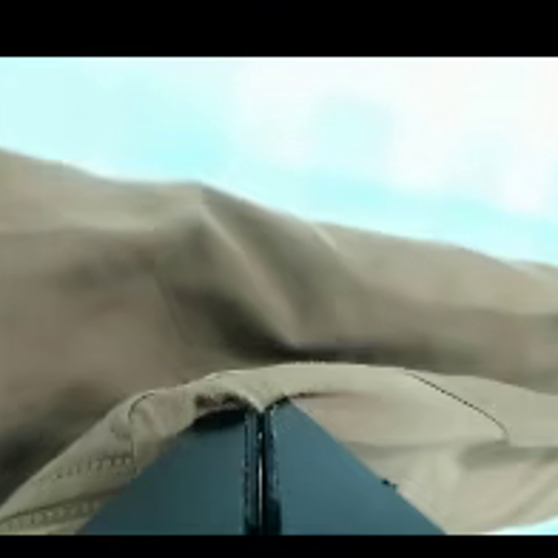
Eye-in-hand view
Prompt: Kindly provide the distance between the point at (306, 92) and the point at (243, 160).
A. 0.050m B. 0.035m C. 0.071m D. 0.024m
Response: B. 0.035m

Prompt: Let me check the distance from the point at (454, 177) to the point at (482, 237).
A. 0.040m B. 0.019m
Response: A. 0.040m

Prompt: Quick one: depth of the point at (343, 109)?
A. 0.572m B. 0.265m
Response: B. 0.265m

